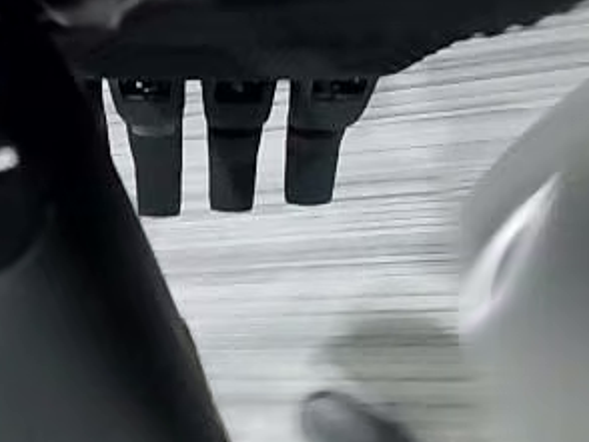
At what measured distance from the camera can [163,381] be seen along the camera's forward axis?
0.243 feet

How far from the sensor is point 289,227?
23.95 inches

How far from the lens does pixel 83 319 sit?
62 millimetres

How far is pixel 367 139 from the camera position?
0.597 metres

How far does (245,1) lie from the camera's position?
0.067m

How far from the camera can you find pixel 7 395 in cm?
5.9

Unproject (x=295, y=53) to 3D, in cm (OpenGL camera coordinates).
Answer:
(0.0, 2.3, -8.5)

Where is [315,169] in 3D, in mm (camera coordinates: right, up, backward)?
(5, 14, -167)

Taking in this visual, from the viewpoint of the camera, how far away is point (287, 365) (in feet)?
1.982

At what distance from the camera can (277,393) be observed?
0.605 meters

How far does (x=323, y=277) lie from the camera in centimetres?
60.3

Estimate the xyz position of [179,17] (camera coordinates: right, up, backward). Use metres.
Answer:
(-0.013, 0.024, -0.069)
